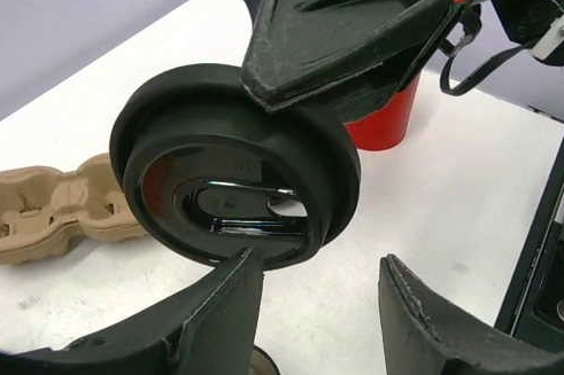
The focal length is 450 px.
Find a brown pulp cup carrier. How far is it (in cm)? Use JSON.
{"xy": [26, 210], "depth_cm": 50.4}
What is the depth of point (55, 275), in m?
0.493
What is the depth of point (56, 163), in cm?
58.8
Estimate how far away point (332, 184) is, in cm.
15.2
